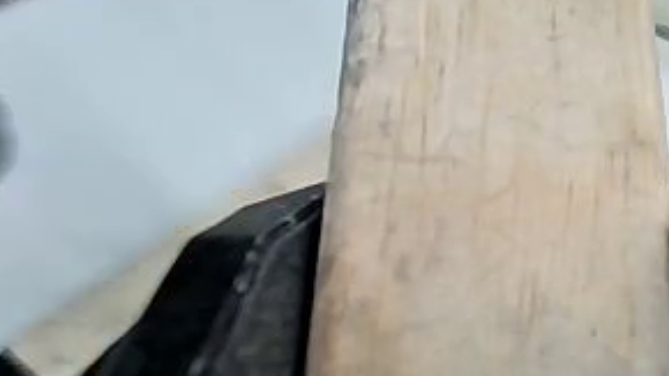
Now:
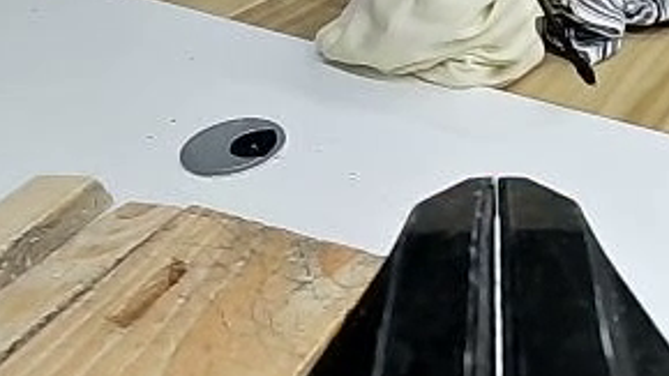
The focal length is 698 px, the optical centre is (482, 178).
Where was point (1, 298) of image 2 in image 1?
hidden
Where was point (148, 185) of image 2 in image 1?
hidden
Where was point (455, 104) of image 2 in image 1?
out of view
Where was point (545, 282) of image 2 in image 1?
on the gripper
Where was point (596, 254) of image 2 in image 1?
on the gripper
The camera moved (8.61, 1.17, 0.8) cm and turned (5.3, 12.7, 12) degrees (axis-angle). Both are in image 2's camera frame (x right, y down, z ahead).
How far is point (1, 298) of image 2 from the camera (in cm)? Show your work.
Same point in image 1: hidden, so can't triangulate
Depth by eye ~ 30.0 cm
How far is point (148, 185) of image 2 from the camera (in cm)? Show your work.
Same point in image 1: hidden, so can't triangulate
Depth by eye ~ 40.0 cm
